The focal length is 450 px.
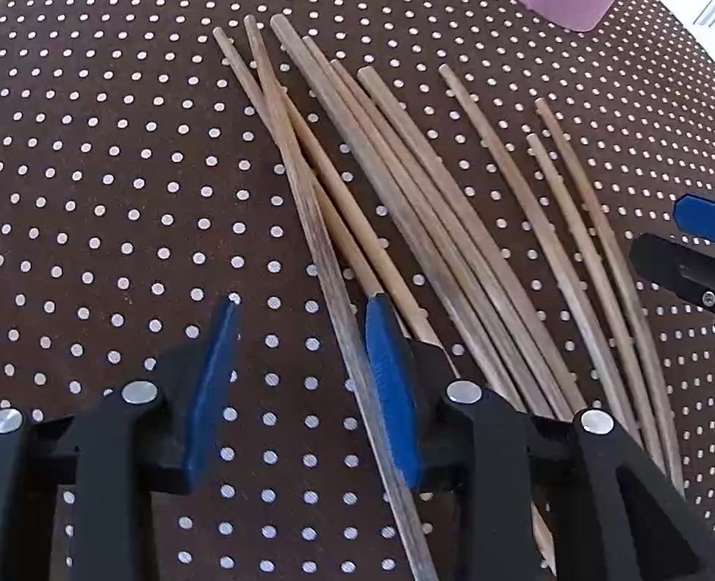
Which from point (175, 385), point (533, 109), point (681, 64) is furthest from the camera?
point (681, 64)

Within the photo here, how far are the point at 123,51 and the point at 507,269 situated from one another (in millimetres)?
172

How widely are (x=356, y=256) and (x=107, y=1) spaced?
16.0 cm

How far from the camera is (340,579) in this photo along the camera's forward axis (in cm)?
11.9

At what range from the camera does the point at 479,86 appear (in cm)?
18.1

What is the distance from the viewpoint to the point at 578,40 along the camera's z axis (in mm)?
214

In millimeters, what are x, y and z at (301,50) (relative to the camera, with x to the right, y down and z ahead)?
(-21, -95, 163)

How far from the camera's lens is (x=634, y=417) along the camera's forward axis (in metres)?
0.16

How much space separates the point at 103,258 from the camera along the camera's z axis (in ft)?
0.41

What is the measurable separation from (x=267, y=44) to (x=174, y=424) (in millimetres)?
153

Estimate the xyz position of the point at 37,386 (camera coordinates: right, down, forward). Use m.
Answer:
(-0.093, 0.035, 0.111)

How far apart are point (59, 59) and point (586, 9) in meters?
0.28

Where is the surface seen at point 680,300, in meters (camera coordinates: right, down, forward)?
(0.154, 0.014, 0.177)

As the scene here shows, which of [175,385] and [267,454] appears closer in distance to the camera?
[175,385]

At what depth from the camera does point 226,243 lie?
138 millimetres

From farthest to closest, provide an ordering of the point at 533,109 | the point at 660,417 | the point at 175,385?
the point at 533,109 → the point at 660,417 → the point at 175,385

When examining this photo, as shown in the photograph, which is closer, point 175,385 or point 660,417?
point 175,385

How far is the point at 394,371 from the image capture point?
0.301 feet

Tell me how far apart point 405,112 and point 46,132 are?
0.452 ft

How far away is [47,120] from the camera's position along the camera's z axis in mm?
132

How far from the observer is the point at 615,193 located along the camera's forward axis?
18.4 cm

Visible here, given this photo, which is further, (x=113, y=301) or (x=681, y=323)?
(x=681, y=323)

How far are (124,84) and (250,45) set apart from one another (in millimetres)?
54
